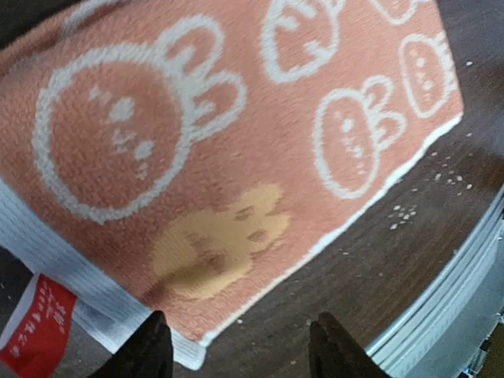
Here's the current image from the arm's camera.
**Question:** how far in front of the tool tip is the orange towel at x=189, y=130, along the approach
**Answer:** 3.6 centimetres

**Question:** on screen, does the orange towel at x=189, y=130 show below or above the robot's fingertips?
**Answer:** above

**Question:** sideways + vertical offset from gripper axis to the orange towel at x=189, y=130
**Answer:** left 1.8 centimetres, then up 5.7 centimetres

